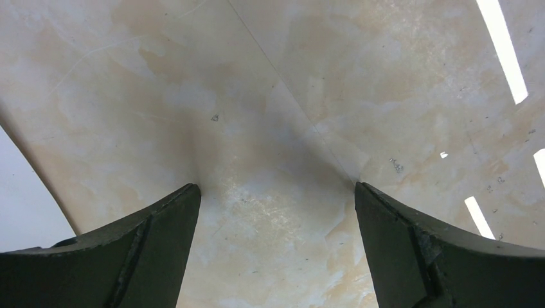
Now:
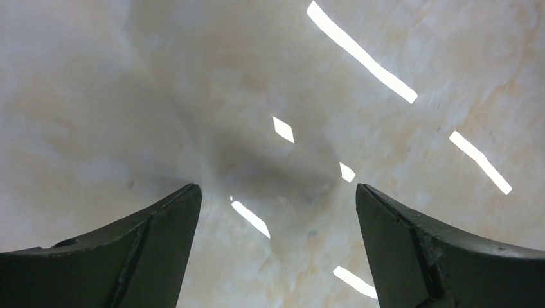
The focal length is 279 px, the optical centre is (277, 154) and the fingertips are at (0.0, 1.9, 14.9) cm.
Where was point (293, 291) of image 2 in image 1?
[356, 266]
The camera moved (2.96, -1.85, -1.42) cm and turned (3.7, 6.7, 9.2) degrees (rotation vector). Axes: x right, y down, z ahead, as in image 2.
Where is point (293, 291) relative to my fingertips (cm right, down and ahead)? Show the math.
In image 1: (356, 266)
Lens distortion: small
Corrected for the turn = (356, 266) rotated by (-3.7, -6.7, -9.2) degrees = (342, 272)
Shift in x = 342 − 293 = 49 px
Pixels from centre = 342 − 277 = 65 px
Depth = (focal length × move right − pixels from centre × move ahead) / shift = (279 × 2.96 − 65 × (-1.42)) / 49 = (825.84 − (-92.3)) / 49 = 918.14 / 49 = 18.7 cm
Right of the camera = (x − centre x) × depth / focal length = (293 − 277) × 18.7 / 279 = 1.1 cm
Down from the camera = (y − centre y) × depth / focal length = (291 − 154) × 18.7 / 279 = 9.2 cm
From the fingertips = (right, down, depth) − fingertips = (1.1, 9.2, 18.7) − (0.0, 1.9, 14.9) = (1.1, 7.3, 3.8) cm
Is that point where the fingertips would close? no
